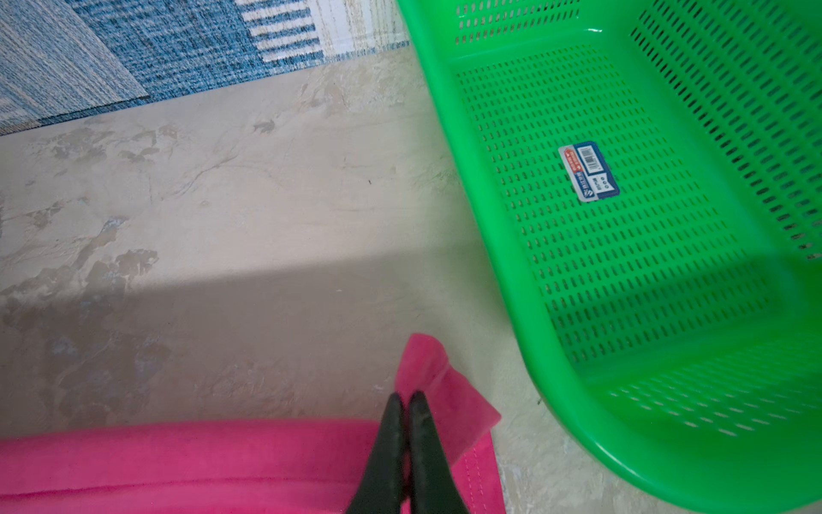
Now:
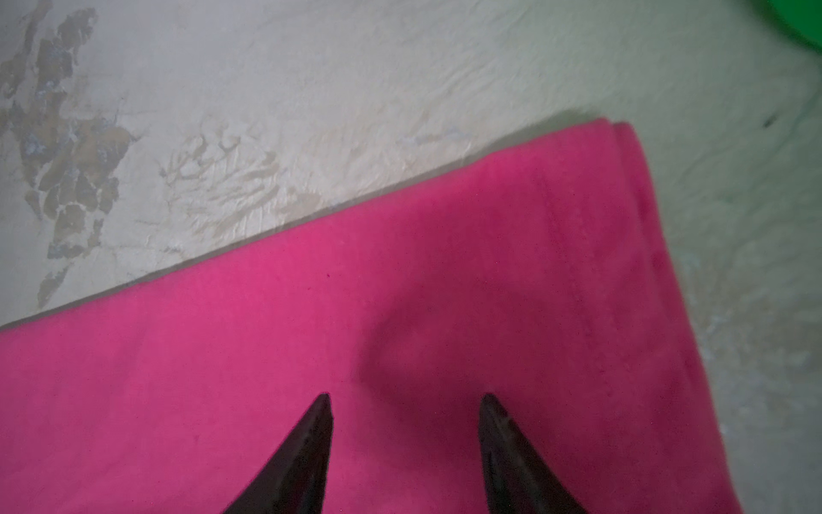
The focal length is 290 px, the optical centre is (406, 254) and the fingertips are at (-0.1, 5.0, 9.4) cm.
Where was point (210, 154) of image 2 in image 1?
[241, 378]
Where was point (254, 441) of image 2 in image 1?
out of view
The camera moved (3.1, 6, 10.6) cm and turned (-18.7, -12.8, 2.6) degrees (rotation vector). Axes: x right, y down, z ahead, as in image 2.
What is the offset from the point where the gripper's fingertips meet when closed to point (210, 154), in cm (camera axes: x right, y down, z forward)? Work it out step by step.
Same point in image 1: (241, 378)
Lens distortion: small, but non-square pixels can throw off triangulation
Depth ≈ 14.4 cm
Right of the camera ≈ -9.8 cm
Down from the camera ≈ -4.7 cm
Offset = (right, down, depth) − fingertips = (-9.8, -4.7, 14.4) − (-0.1, 5.0, 9.4) = (-9.7, -9.7, 5.0) cm
Between the fingers? no
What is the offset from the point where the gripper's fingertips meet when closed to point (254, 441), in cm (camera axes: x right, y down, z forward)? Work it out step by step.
Same point in image 1: out of view, so can't triangulate
Depth ≈ 12.1 cm
Right of the camera ≈ -6.4 cm
Down from the camera ≈ 7.4 cm
Offset = (right, down, depth) − fingertips = (-6.4, 7.4, 12.1) − (-0.1, 5.0, 9.4) = (-6.3, 2.4, 2.7) cm
Between the fingers? no
